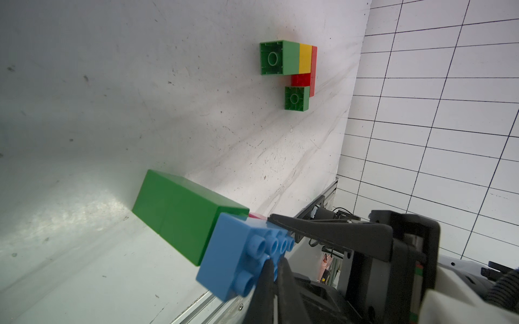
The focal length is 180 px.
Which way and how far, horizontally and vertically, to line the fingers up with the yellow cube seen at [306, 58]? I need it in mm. right 50 and up 95
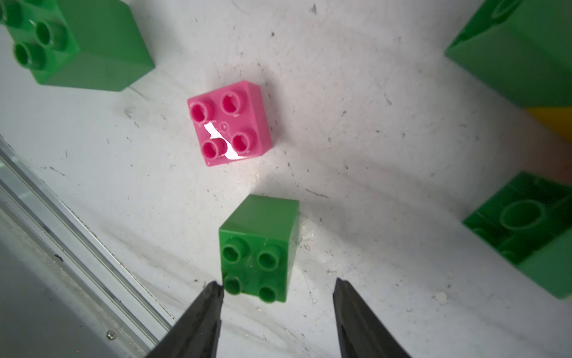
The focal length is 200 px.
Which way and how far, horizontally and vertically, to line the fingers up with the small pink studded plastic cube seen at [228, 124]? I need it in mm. left 24 and up 68
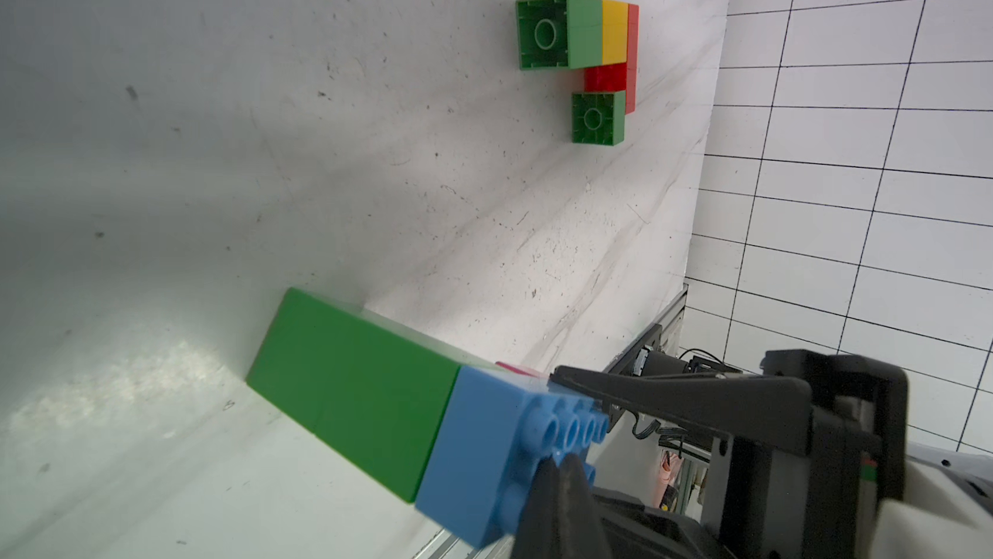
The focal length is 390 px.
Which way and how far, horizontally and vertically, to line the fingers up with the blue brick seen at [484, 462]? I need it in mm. left 13 and up 9
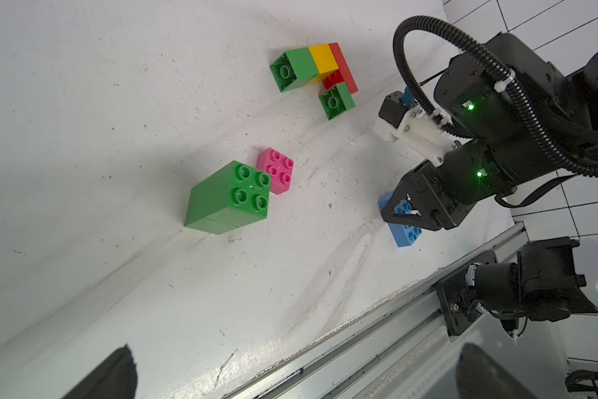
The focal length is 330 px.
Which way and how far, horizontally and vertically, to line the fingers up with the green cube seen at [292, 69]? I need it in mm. right 12 and up 15
